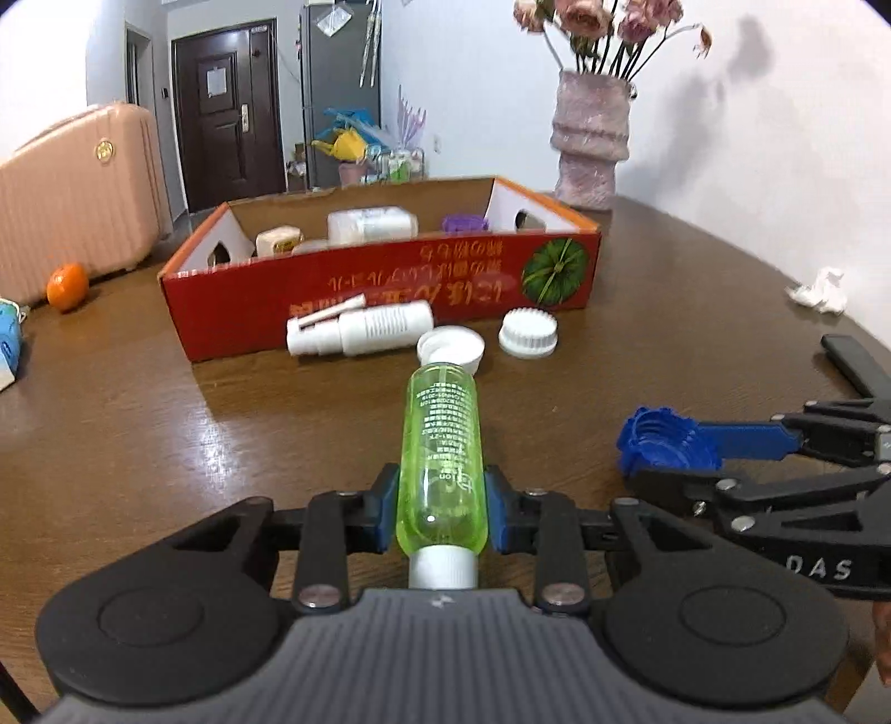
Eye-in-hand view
Q1. How wide should I open the fingers to get around the white bottle at (394, 325) (mm)?
A1. about 28 millimeters

Q2. I'd like the real length of the white bottle at (394, 325), please. In mm, please.
A2. about 96 millimeters

Q3. what is distance of the red cardboard box at (536, 257) to the camera
In mm, please.
A3. about 292 millimeters

Q4. the green bottle at (440, 514) vs the white bottle at (394, 325), which is further away
A4. the white bottle

